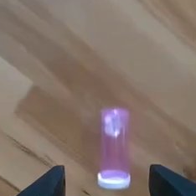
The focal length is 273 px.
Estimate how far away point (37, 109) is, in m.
0.23
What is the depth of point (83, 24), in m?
0.21
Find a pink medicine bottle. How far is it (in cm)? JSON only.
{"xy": [114, 147], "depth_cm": 23.9}
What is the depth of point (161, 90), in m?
0.23
